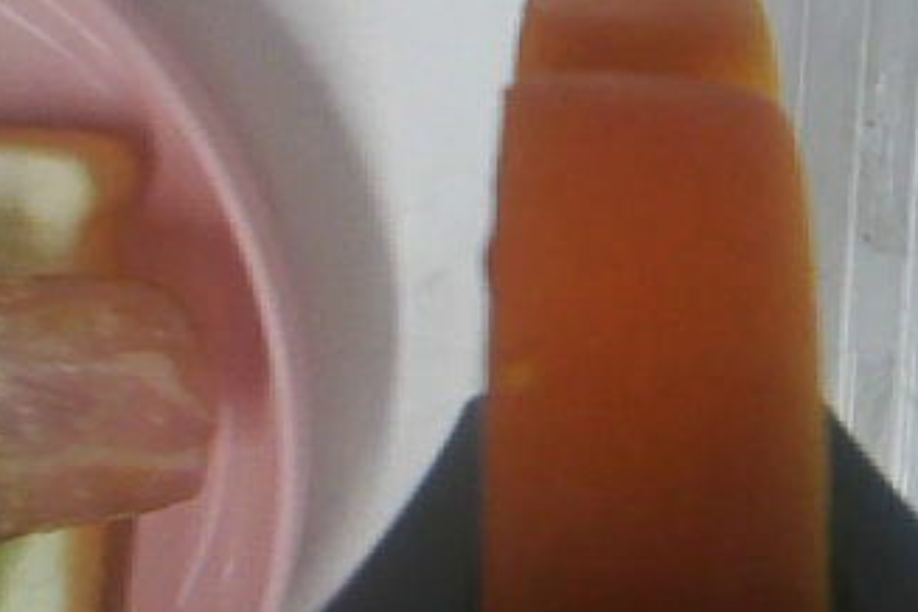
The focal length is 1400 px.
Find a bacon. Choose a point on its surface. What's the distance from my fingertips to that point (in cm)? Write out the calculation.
Where the fingertips would meet: at (612, 489), depth ≈ 12.0 cm
Bacon: at (80, 425), depth ≈ 23.8 cm
Ahead = object depth - fingertip depth = 23.8 - 12.0 = 11.8 cm
Right of the fingertips ≈ -9.0 cm
Down from the fingertips ≈ 2.0 cm
Straight-line distance = sqrt(ahead^2 + right^2 + down^2) = sqrt(11.8^2 + (-9.0)^2 + 2.0^2) = 15.0 cm
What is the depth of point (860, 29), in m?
0.266
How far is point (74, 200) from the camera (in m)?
0.252
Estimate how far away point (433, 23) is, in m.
0.270
